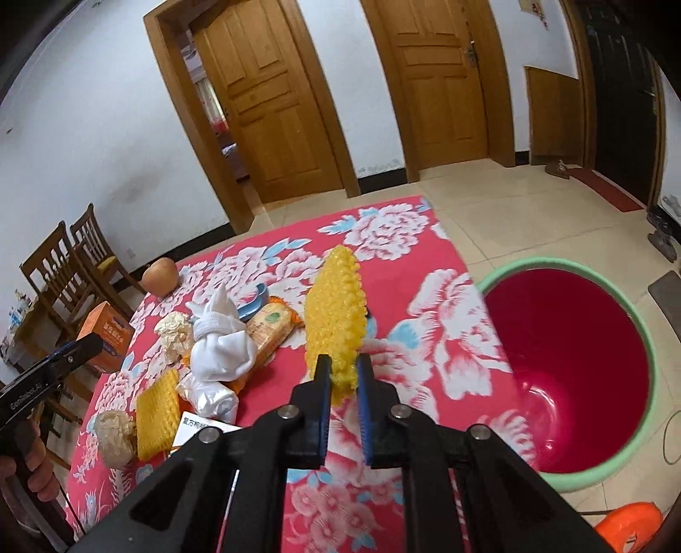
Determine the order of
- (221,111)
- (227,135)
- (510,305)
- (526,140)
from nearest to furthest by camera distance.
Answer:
(510,305)
(526,140)
(221,111)
(227,135)

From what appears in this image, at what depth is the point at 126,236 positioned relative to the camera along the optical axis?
1.668 metres

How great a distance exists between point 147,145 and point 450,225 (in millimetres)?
2078

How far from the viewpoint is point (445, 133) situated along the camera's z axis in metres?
1.666

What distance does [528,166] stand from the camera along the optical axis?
5.167 feet

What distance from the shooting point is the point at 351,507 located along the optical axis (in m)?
0.125

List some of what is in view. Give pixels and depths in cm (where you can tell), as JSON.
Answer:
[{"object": "plastic bag", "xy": [211, 398], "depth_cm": 17.7}, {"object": "snack packet", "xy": [270, 330], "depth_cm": 22.8}, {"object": "yellow foam net", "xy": [336, 311]}]

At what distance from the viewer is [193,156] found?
4.588 ft

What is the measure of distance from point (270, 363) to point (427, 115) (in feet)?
6.813

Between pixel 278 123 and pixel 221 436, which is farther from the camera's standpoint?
pixel 278 123

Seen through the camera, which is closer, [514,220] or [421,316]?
[421,316]

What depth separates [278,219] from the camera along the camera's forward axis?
184.5 centimetres

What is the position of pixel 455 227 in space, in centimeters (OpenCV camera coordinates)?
(58.6, -35.1, 122.1)

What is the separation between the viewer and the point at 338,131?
4.741 feet

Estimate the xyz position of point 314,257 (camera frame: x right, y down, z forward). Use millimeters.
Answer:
(-35, -48, 332)

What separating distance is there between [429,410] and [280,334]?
144 millimetres

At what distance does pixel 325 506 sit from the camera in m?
0.128

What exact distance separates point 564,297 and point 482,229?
3.516 ft
